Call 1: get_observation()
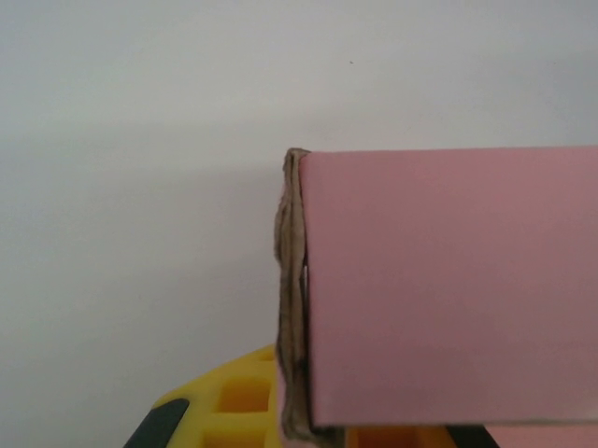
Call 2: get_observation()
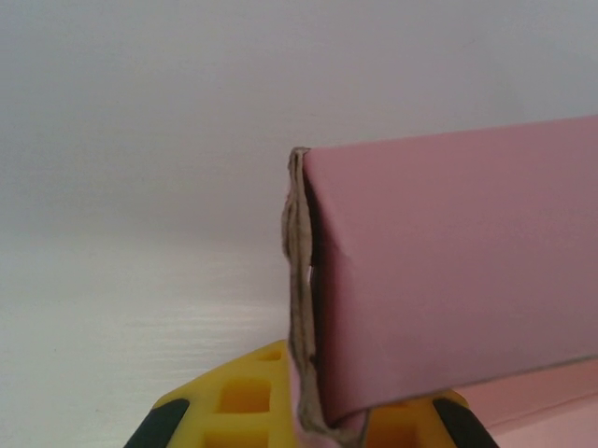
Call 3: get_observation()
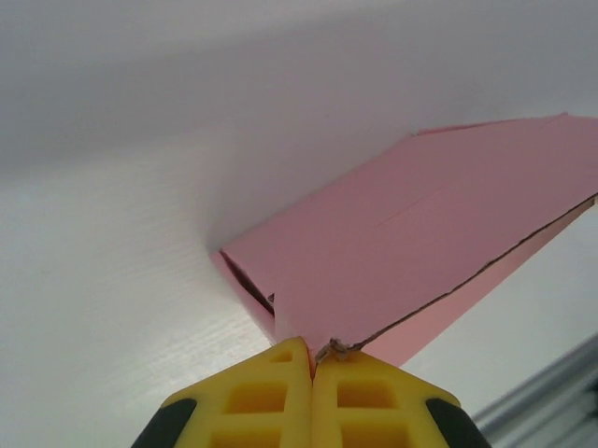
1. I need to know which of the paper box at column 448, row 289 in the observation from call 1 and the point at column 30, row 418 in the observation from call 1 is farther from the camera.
The point at column 30, row 418 in the observation from call 1.
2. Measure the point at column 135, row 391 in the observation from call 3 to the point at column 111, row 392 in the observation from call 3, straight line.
11 mm.
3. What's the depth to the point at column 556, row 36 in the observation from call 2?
223 mm.
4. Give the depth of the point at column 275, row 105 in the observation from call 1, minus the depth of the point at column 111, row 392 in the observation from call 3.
51 mm.
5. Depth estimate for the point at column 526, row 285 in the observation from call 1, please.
59 mm.
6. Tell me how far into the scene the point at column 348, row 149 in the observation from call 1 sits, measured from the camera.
230 mm.
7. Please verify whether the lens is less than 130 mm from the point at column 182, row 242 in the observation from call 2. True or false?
False.
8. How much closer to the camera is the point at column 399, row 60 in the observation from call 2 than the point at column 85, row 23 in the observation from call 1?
64 mm.
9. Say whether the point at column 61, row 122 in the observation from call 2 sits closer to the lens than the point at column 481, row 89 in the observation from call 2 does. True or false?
True.
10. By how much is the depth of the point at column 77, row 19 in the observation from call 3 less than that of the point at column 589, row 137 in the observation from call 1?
96 mm.
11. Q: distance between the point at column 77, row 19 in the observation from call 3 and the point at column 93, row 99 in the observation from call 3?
36 mm.
